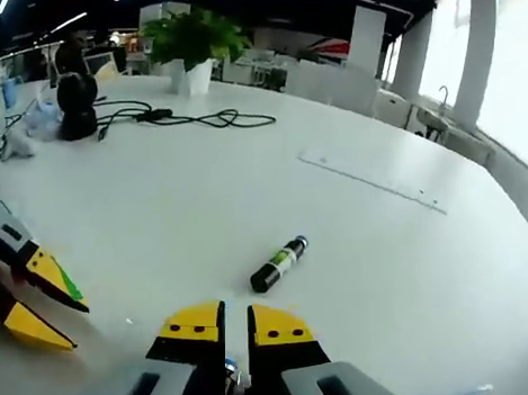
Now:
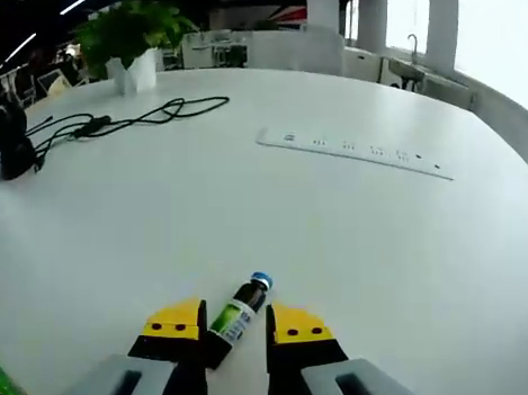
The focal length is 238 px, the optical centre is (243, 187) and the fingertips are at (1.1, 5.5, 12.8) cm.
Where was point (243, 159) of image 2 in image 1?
[283, 172]
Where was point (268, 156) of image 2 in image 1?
[304, 173]
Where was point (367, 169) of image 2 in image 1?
[383, 196]
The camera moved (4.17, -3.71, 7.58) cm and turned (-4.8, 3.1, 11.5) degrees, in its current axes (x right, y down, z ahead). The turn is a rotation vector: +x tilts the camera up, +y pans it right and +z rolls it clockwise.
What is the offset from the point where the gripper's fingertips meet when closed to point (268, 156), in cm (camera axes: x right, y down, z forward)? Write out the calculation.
Match in image 1: (304, 173)
Lens distortion: too large to triangulate
Depth ≈ 29.2 cm
Right of the camera = (x - centre x) * depth / focal length = (268 - 243) * 29.2 / 238 = 3.1 cm
Down from the camera = (y - centre y) * depth / focal length = (156 - 187) * 29.2 / 238 = -3.8 cm
Offset = (right, down, depth) - fingertips = (3.1, -3.8, 29.2) - (1.1, 5.5, 12.8) = (2.0, -9.3, 16.4) cm
Between the fingers? no
